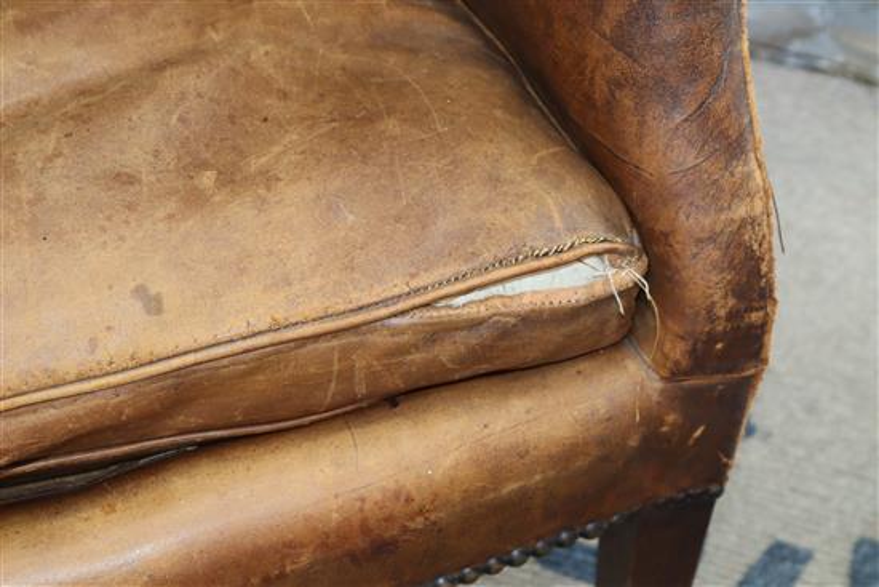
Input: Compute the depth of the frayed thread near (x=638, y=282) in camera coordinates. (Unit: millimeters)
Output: 997 millimetres
